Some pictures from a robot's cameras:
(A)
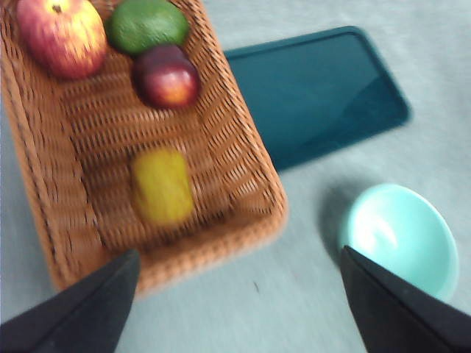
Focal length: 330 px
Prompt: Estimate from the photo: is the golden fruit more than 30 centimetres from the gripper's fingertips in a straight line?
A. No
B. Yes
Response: A. No

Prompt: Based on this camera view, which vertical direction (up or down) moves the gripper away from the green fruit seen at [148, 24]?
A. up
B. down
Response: B. down

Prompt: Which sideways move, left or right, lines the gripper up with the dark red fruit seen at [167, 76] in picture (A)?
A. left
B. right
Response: A. left

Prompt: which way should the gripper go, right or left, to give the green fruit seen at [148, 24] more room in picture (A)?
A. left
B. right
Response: B. right

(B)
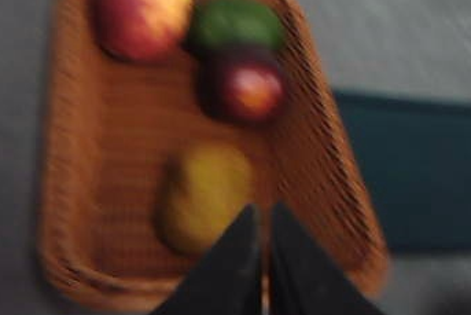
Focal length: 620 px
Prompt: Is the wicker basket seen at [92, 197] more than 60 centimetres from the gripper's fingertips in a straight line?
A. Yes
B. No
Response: B. No

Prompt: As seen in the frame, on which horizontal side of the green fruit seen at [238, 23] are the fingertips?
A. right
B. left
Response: A. right

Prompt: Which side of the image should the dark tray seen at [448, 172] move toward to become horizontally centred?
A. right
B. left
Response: B. left

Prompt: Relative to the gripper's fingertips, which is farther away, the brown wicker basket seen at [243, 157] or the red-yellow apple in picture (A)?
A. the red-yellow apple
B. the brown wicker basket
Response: A. the red-yellow apple

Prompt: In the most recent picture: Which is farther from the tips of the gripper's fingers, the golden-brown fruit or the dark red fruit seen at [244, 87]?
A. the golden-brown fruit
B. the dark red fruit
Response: B. the dark red fruit

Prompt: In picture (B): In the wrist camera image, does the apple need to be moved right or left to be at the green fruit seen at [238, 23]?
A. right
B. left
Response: A. right

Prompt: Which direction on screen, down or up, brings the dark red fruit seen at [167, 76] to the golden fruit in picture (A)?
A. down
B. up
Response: A. down

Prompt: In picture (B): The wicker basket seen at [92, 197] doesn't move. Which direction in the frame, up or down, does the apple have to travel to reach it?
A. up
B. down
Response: B. down

